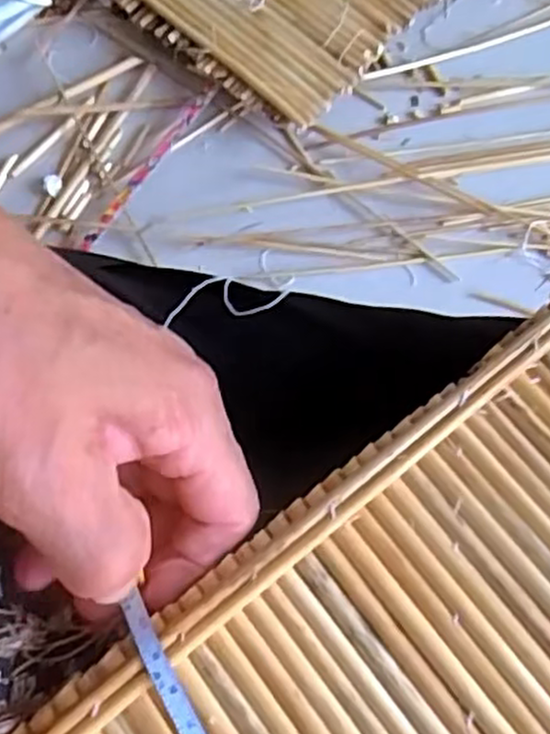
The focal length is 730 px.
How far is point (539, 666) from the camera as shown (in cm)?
21.3

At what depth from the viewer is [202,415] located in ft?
0.67

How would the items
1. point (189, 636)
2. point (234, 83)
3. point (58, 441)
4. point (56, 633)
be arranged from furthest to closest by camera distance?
point (234, 83) > point (56, 633) > point (189, 636) > point (58, 441)

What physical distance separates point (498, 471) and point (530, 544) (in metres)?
0.02

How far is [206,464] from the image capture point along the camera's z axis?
0.21m

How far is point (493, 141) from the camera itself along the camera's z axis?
0.75 m

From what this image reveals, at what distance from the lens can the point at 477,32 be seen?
784 mm

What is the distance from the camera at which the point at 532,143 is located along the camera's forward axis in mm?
740

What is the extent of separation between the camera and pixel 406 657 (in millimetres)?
219

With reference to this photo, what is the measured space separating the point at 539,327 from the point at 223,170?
0.57 m

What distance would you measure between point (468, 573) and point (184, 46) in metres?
0.68

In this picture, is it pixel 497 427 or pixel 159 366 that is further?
pixel 497 427

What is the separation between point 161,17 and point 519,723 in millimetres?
750

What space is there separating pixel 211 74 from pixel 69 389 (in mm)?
660

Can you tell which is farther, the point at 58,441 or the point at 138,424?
the point at 138,424

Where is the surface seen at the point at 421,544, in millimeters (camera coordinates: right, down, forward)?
(45, 54, 226)

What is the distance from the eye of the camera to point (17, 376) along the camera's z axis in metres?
0.17

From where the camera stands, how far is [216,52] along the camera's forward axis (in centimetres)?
73.7

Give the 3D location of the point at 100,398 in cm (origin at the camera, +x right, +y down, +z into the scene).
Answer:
(-4.1, 0.7, 18.1)

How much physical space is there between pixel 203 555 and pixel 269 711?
0.154ft

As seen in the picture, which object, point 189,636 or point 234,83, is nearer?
point 189,636

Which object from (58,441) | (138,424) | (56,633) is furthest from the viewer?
(56,633)

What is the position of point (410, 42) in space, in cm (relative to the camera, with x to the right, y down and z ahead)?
(15.1, -36.0, 78.3)
